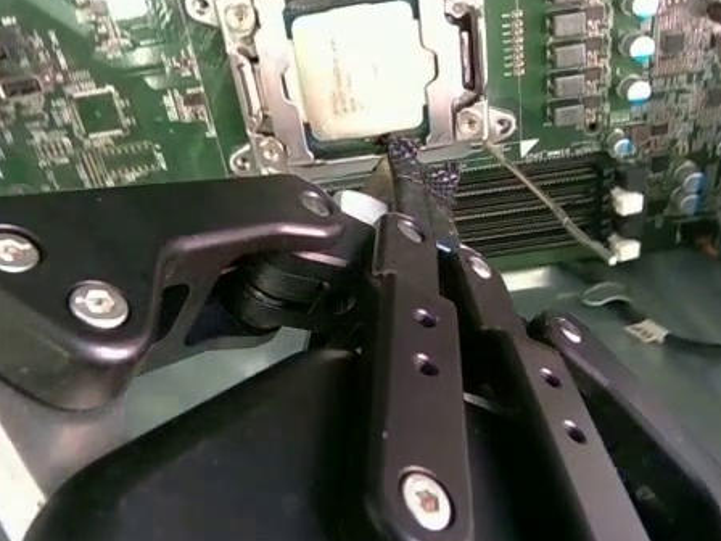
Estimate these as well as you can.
how far between point x=219, y=269 and the cpu cover seen at x=266, y=79
No need to be exact. Reply in plain English.
About 13cm.
Where along the depth axis is the cpu cover seen at x=266, y=79, counting from the camera? No need to be exact. Reply in plain English.
It's about 21cm away.
Looking at this photo, would you say point x=253, y=168 is nearer to the camera than point x=501, y=533?
No
For the log: distance between point x=340, y=5 and point x=356, y=514? No need to be exact. Reply in plain English.
Roughly 17cm in a straight line.
What distance separates point x=330, y=527 from the camera? No need to be exact. Reply in plain English.
Roughly 7cm from the viewpoint.
the depth at point x=340, y=5? No need to be exact. Reply in plain English.
Close to 19cm.
